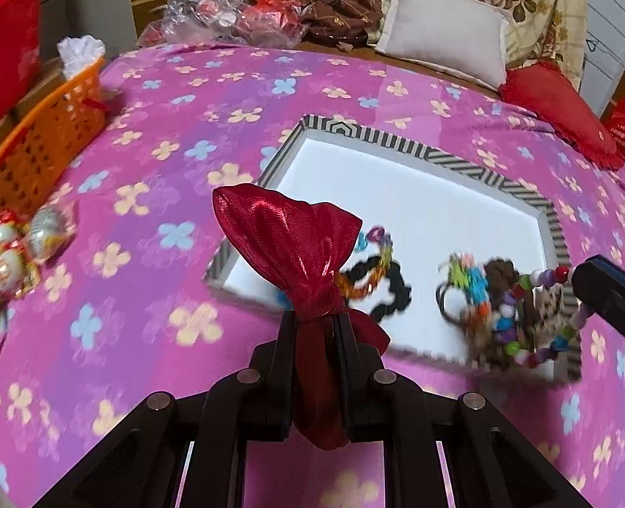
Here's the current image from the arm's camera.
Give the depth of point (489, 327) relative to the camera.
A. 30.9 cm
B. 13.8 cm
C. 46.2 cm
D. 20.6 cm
D
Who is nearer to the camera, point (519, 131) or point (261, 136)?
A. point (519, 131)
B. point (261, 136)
B
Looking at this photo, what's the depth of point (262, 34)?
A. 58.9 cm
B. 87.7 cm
A
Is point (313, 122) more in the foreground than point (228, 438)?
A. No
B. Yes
A
